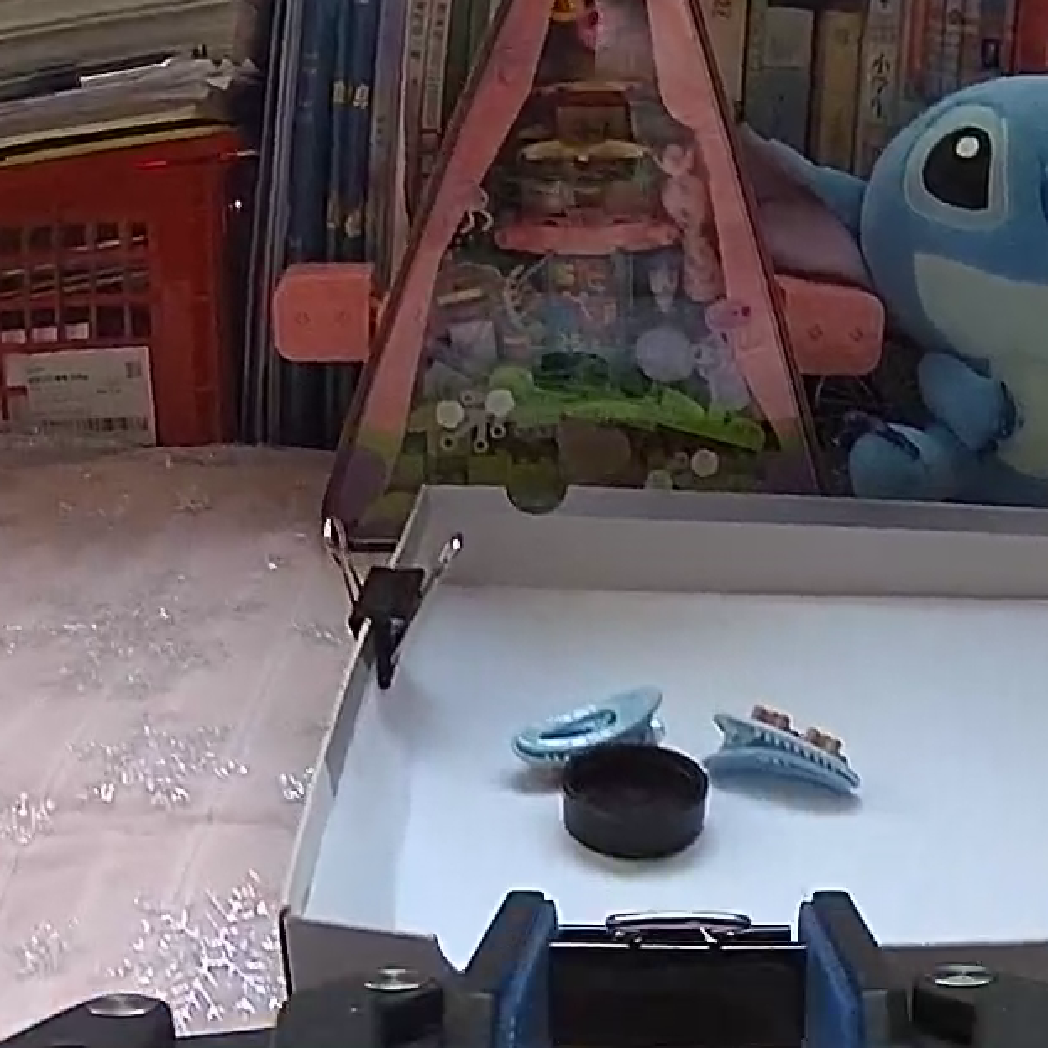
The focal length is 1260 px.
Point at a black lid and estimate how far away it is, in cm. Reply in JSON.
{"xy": [632, 803], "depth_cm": 28.1}
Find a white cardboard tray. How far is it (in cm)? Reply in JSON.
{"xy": [1006, 674], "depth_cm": 37.7}
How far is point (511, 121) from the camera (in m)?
0.398
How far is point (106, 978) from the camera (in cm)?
22.7
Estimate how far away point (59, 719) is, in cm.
30.9
